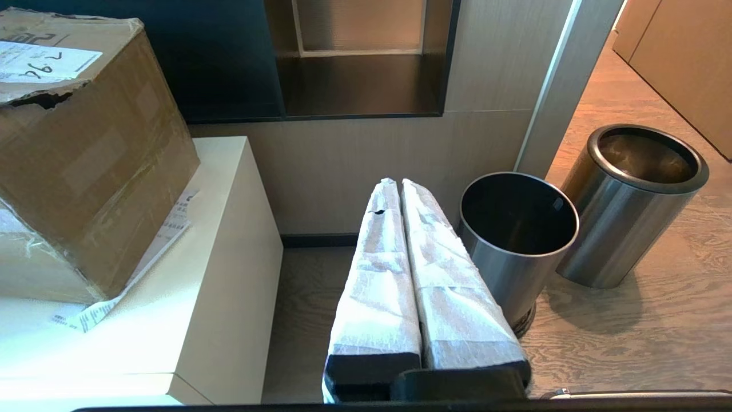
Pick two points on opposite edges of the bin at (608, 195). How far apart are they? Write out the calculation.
Real span ≈ 21.5 cm
Edges: (573, 166), (658, 237)
Span in pixels = √((658 − 573)² + (237 − 166)²) = 111 px
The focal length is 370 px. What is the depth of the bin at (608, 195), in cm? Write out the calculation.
Distance = focal length × real span ÷ span in pixels = 370 × 21.5 ÷ 111 = 71.7 cm
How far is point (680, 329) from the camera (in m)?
0.798
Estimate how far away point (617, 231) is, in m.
0.743
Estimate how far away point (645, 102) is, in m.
1.409
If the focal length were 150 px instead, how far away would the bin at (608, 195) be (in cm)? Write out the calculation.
Distance = focal length × real span ÷ span in pixels = 150 × 21.5 ÷ 111 = 29.1 cm
